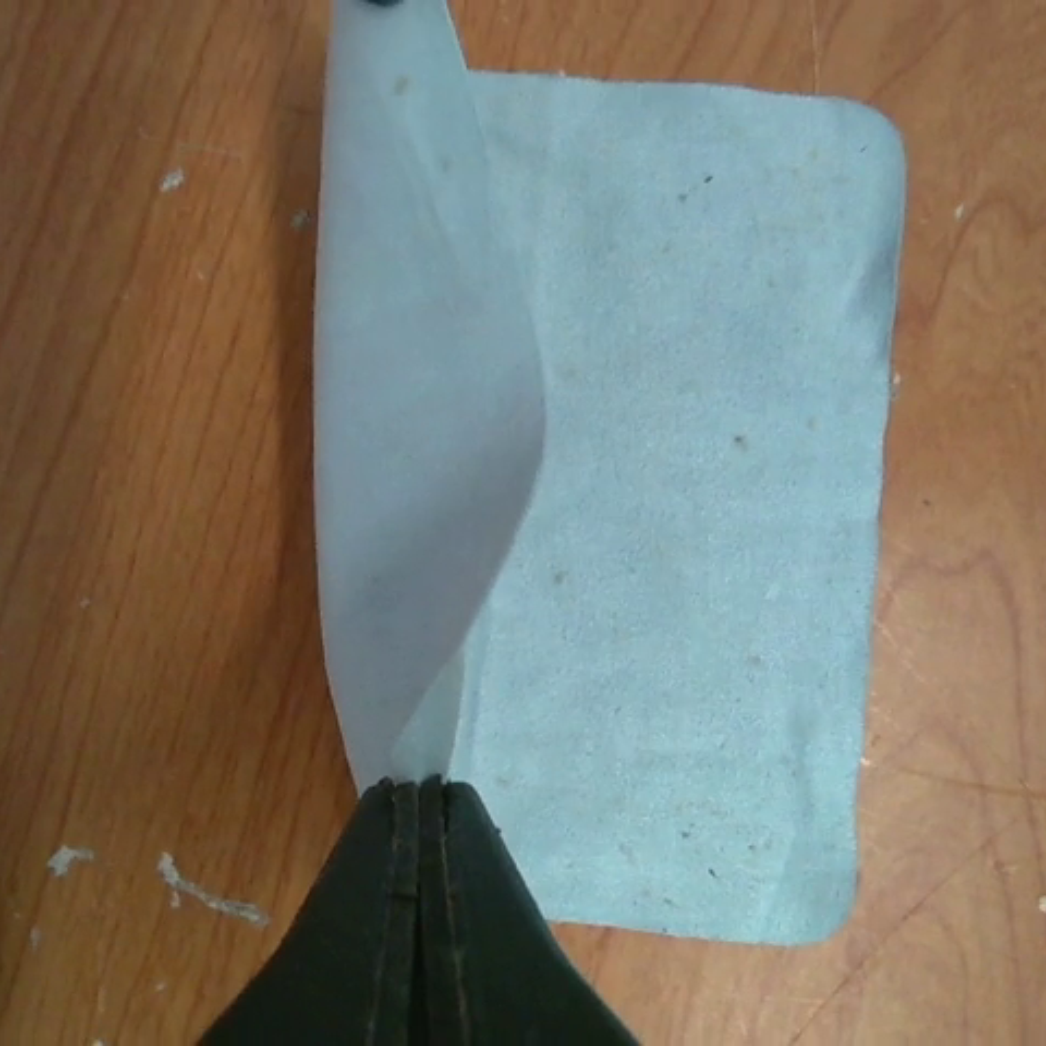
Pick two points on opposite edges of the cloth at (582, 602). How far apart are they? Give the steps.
Physical size: about 14.0 cm
Opposite edges: (560, 919), (619, 84)
Size in the image = sqrt((619 - 560)^2 + (919 - 84)^2) = 837 px
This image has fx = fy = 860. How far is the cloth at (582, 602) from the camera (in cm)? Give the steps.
Distance from the camera = focal length * physical size / size in the image = 860 * 14.0 / 837 = 14.4 cm
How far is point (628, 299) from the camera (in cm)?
14.2
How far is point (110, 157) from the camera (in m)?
0.147
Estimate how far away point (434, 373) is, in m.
0.140
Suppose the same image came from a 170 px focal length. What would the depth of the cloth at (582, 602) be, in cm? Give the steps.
Distance from the camera = focal length * physical size / size in the image = 170 * 14.0 / 837 = 2.8 cm
